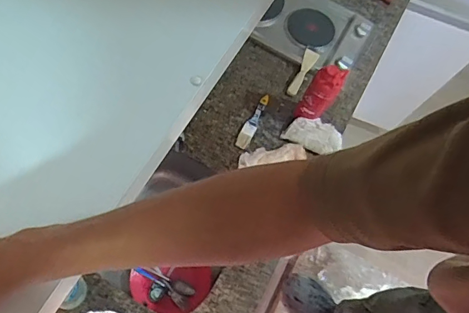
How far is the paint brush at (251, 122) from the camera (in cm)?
125.1
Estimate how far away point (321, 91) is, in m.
1.113
